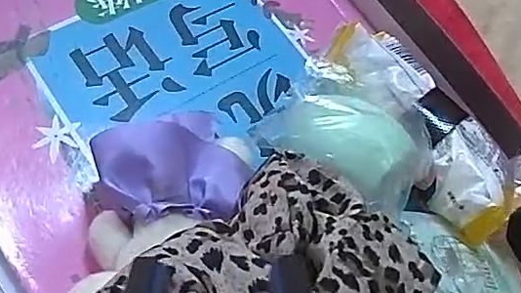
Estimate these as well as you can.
For a grab at the centre of this view, which way should the robot correct to get the leopard-print cloth located at 373,276, right or left? right
Which side should I shove the purple bow from, left or right, so it slides out of the frame across the more distant side edge? left
